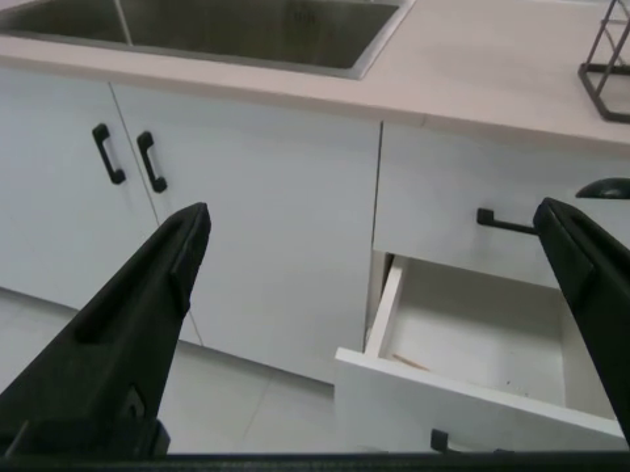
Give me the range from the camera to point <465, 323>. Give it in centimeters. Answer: About 74.0 cm
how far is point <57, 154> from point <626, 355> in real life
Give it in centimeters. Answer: About 83.0 cm
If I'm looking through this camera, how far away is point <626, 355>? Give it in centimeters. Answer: About 8.5 cm
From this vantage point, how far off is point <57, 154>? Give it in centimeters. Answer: About 73.7 cm
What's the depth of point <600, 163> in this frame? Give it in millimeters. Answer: About 449 mm
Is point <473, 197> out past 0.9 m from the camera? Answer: No
